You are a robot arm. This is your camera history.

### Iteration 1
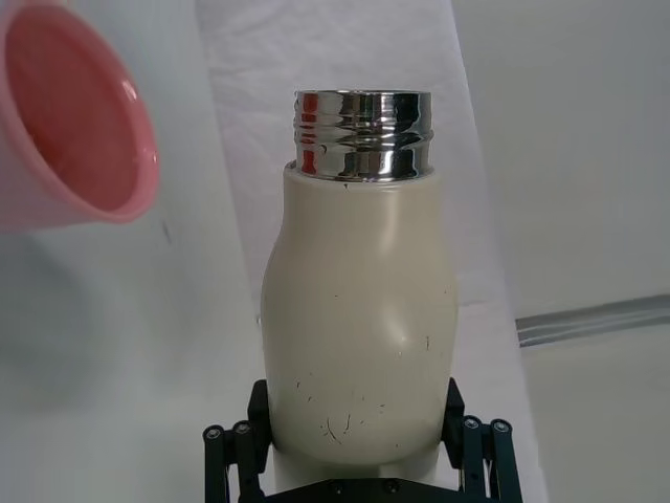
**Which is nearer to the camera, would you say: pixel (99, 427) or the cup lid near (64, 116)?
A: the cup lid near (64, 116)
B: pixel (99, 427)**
A


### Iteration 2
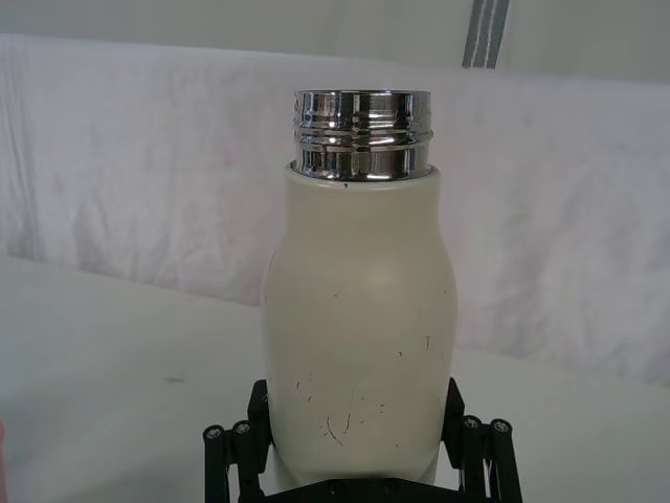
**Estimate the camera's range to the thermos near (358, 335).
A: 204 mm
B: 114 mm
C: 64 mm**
B

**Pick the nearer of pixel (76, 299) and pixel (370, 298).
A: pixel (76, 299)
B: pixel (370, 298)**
B

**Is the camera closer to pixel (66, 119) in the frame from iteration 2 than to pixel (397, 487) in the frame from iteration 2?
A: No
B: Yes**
A

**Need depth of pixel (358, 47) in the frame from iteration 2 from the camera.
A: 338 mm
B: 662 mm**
B

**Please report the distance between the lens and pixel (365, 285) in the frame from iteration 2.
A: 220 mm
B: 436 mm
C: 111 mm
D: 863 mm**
C

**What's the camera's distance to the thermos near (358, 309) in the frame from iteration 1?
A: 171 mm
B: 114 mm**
B

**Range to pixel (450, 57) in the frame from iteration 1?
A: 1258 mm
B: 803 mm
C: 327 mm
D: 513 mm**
D

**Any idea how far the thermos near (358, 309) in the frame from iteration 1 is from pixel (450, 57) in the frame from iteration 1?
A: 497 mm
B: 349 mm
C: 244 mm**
A

